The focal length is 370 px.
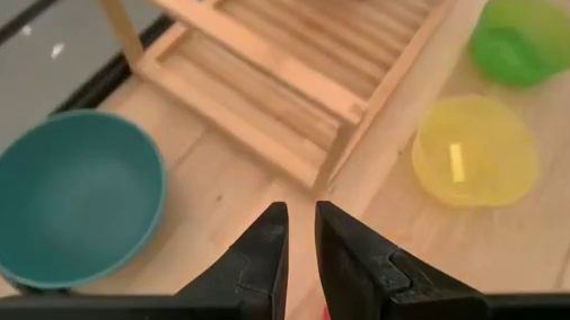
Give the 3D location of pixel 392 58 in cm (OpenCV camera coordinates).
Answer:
(12.8, -12.2, 43.9)

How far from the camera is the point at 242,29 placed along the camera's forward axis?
23.7 cm

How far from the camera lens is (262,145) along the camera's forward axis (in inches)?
14.35

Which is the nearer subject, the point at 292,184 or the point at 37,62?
the point at 292,184

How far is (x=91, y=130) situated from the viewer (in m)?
0.324

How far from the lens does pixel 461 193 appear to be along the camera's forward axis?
1.272 feet

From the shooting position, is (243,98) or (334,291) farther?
(243,98)

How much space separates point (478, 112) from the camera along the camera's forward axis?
403mm

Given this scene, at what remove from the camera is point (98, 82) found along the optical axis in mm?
389

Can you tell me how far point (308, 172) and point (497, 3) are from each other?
330 mm

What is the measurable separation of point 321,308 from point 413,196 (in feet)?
0.485

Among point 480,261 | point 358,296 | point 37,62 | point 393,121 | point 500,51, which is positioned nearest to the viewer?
point 358,296

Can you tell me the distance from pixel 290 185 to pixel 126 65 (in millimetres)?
226

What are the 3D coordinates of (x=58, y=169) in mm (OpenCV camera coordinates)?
(-213, 9, 333)

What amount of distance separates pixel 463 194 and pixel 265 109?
0.227 m

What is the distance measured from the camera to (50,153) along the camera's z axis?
1.059 ft

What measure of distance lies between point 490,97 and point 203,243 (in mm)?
366

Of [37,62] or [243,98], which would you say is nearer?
[243,98]

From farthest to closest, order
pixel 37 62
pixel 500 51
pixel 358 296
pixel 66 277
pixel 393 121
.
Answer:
pixel 37 62, pixel 500 51, pixel 393 121, pixel 66 277, pixel 358 296

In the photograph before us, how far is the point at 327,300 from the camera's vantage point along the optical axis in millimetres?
94

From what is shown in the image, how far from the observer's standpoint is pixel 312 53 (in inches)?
17.12

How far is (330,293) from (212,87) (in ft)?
1.143

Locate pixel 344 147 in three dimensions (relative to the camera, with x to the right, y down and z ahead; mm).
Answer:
(42, -9, 263)
